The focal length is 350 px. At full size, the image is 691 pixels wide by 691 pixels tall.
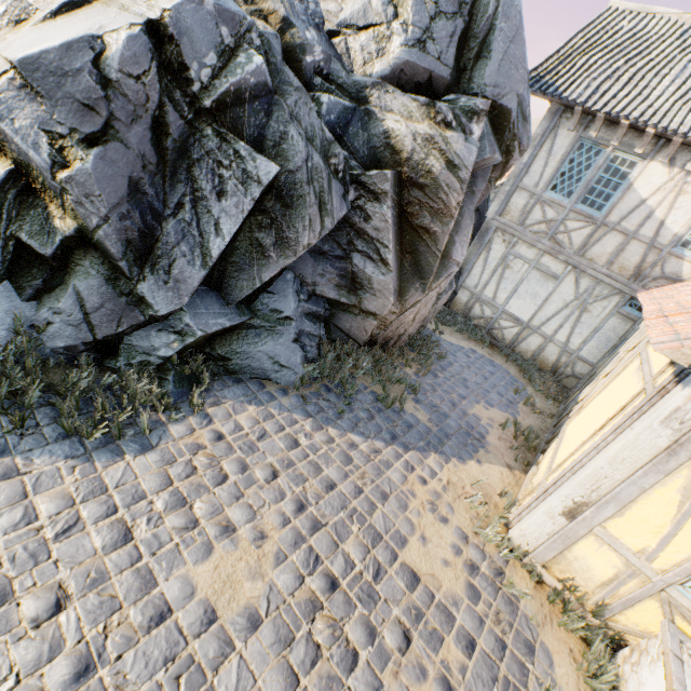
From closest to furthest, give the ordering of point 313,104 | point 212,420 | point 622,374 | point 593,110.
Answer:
point 212,420 < point 313,104 < point 622,374 < point 593,110

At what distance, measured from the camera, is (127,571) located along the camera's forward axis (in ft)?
9.14

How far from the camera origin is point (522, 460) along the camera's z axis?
611 cm

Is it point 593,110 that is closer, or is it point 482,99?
point 482,99

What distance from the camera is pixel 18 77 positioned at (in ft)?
11.2

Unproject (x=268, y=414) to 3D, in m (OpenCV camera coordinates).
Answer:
(-1.05, 0.94, 4.72)

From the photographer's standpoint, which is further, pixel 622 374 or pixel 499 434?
pixel 499 434

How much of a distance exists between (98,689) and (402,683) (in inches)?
88.4

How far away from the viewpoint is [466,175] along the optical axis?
218 inches

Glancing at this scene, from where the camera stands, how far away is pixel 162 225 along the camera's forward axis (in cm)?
419

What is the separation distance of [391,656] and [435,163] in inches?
244

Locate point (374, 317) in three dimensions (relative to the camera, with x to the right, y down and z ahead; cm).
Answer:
(53, -51, 639)

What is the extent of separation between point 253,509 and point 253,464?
0.53 metres

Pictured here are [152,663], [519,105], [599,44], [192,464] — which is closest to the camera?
[152,663]

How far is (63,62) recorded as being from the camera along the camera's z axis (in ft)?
11.2

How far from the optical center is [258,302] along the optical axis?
5.32 metres

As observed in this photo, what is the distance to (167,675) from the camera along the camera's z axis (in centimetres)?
241

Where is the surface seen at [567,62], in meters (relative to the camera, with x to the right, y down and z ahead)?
(5.41, -6.91, 8.43)

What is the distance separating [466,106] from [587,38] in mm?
6636

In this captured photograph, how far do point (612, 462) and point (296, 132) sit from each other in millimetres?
5526

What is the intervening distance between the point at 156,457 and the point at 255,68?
15.5 ft

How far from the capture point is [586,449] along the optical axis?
4012 millimetres

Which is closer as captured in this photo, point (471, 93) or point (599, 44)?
point (471, 93)
